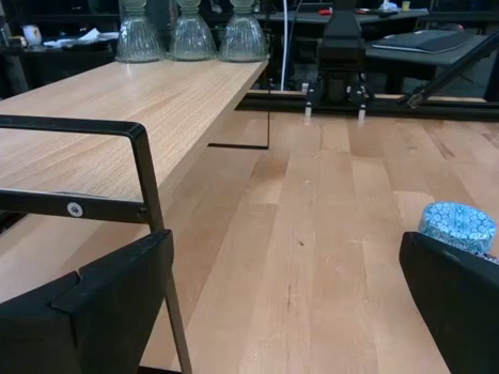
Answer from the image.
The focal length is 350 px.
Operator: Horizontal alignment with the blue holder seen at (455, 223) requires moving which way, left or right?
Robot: Right
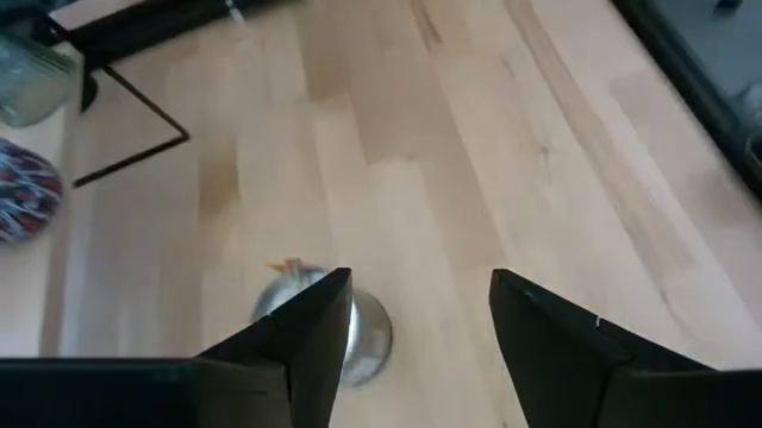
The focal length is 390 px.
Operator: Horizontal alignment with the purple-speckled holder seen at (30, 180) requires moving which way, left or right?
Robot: Left
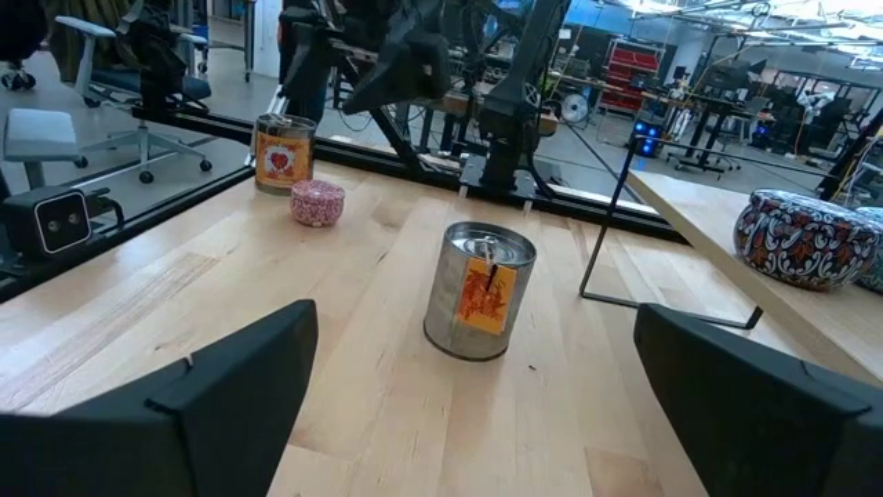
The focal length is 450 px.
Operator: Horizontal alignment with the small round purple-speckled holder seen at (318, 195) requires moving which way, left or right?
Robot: Left
